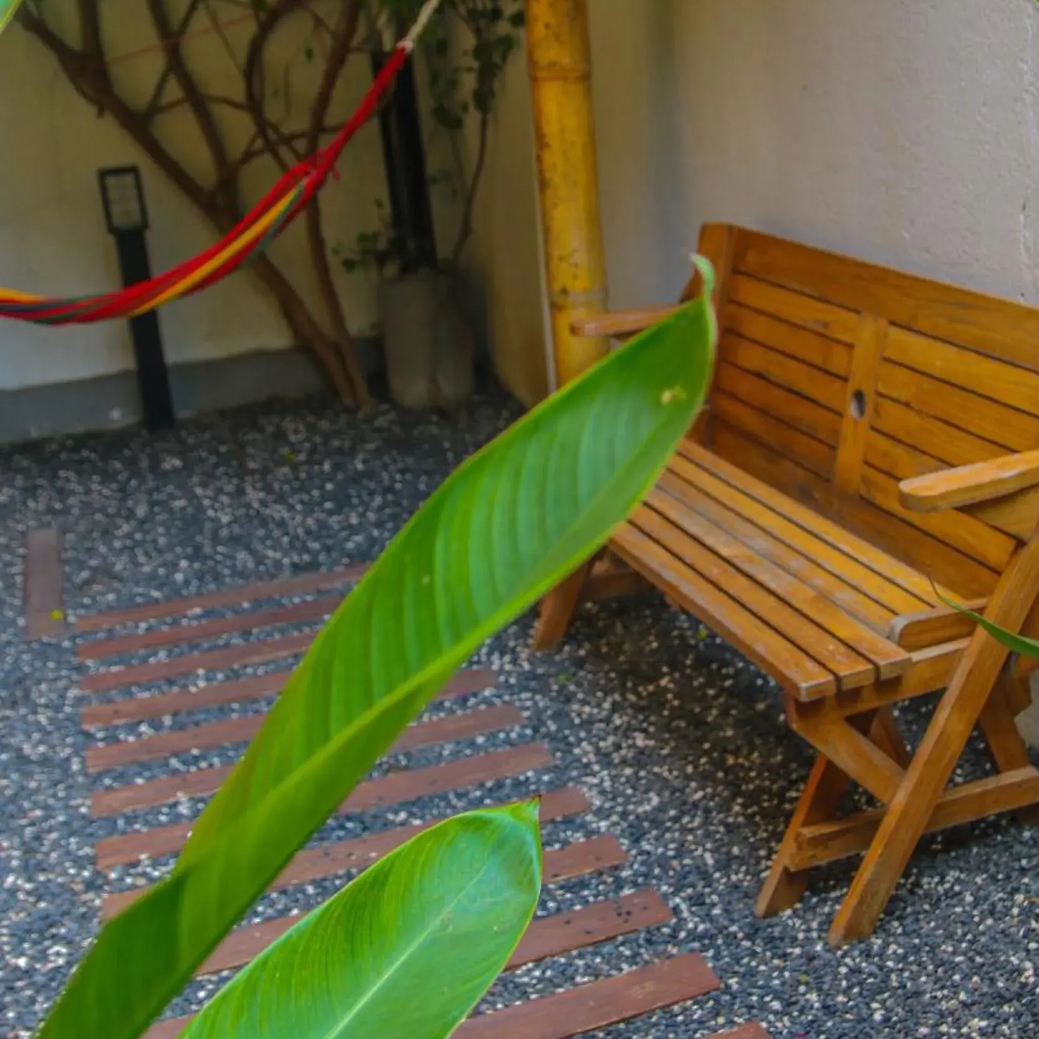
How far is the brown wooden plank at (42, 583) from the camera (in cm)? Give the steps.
Edge pixels: (41, 527), (45, 638)
Physical size ≈ 28.6 cm
Size in pixels = √((45 − 41)² + (638 − 527)²) = 111 px
Focal length ≈ 1460 px
Depth = focal length × physical size ÷ size in pixels = 1460 × 28.6 ÷ 111 = 376.2 cm
